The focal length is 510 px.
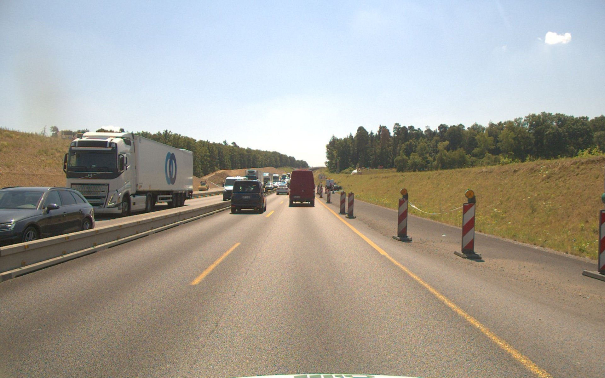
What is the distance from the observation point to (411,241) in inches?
582

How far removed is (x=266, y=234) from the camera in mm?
16548

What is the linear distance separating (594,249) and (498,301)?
9.71 m

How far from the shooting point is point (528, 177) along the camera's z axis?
92.8 feet

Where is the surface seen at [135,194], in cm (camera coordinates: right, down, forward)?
(-878, 43, 2596)

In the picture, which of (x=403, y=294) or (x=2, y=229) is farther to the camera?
(x=2, y=229)

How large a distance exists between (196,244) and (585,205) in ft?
50.9

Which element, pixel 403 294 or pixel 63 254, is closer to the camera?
pixel 403 294

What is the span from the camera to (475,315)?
247 inches

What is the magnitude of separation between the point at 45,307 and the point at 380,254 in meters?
7.24

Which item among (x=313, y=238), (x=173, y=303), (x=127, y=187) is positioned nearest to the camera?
(x=173, y=303)

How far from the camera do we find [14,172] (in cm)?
7168

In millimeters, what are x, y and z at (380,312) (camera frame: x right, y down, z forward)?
(904, 1493, 6277)

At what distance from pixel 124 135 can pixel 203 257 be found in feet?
54.7

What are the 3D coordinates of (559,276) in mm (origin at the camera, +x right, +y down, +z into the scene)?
(4548, 1554, 9174)

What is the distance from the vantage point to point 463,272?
944 cm

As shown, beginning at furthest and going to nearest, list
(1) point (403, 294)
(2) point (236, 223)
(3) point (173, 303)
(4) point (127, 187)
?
(4) point (127, 187) > (2) point (236, 223) > (1) point (403, 294) > (3) point (173, 303)

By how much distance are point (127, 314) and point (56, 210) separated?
23.0 ft

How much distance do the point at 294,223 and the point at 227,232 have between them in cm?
477

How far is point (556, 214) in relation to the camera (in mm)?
21054

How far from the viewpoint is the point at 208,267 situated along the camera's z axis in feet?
31.9

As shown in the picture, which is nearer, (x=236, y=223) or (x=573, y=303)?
(x=573, y=303)

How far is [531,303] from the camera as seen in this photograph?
6.91 meters
